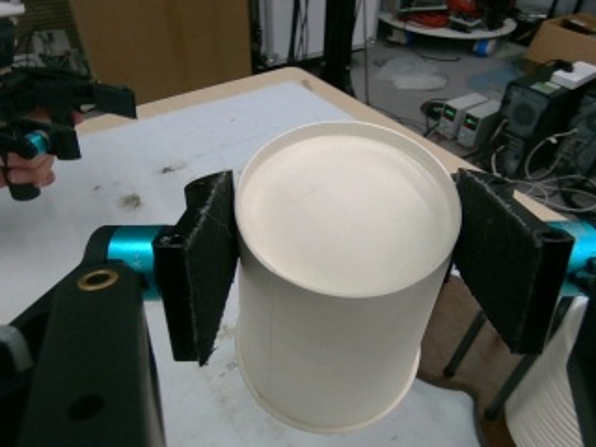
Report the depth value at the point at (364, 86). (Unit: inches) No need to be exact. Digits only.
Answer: 90
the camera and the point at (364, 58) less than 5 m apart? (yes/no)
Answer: Yes.
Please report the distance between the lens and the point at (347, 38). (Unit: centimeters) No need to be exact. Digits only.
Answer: 141
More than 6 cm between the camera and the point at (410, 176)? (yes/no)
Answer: Yes.
